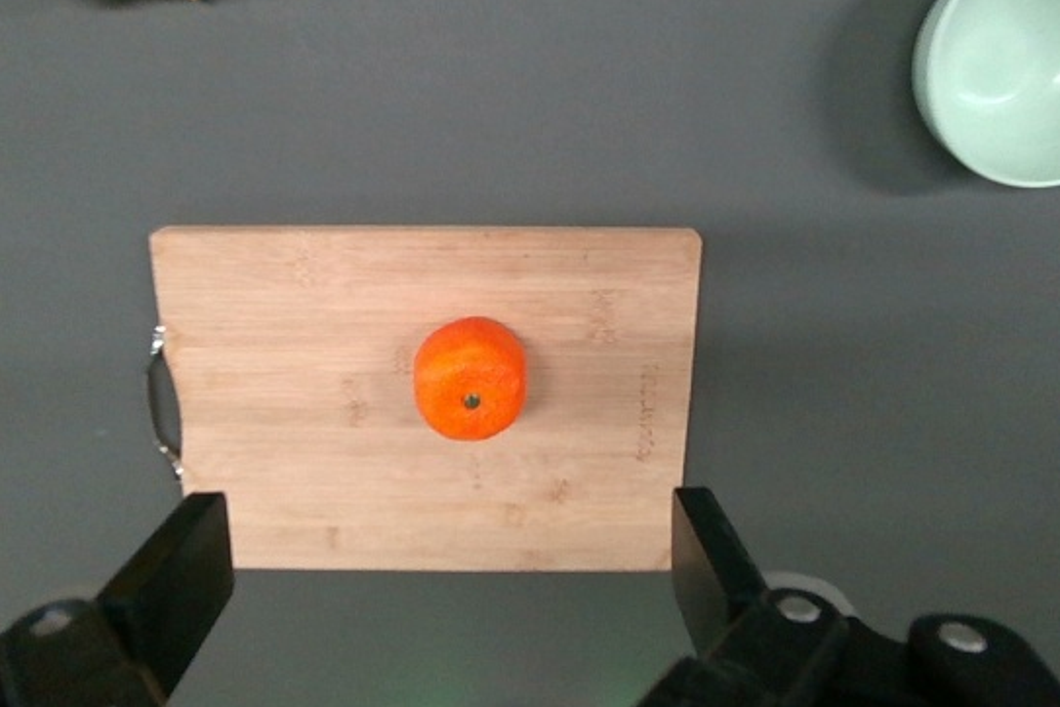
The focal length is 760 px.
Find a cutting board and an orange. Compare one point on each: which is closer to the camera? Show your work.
Cutting board: at (297, 327), depth ≈ 46.8 cm
Orange: at (471, 362), depth ≈ 41.6 cm
Compare the depths: 41.6 < 46.8
Closer to the camera: orange
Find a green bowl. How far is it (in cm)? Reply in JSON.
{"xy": [1018, 43], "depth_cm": 42.6}
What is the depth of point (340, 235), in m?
0.452
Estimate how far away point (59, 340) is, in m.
0.484
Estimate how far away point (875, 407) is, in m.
0.497
